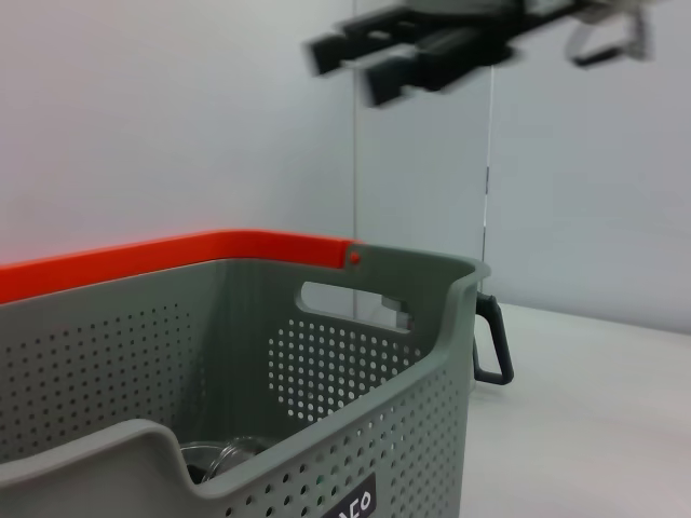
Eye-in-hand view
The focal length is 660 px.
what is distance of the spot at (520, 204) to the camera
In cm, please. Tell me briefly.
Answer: From where the picture was taken, the spot at (520, 204) is about 98.5cm away.
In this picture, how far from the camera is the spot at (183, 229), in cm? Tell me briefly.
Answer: In camera coordinates, the spot at (183, 229) has a depth of 53.0cm.
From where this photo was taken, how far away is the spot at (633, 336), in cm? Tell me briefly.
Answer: Measured from the camera, the spot at (633, 336) is 85.3cm away.
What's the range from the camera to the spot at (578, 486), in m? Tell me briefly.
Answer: Relative to the camera, the spot at (578, 486) sits at a depth of 0.517m.
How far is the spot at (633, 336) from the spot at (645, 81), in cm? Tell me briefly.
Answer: Measured in 3D, the distance from the spot at (633, 336) to the spot at (645, 81) is 33.2cm.
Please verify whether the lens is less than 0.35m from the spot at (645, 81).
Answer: No.
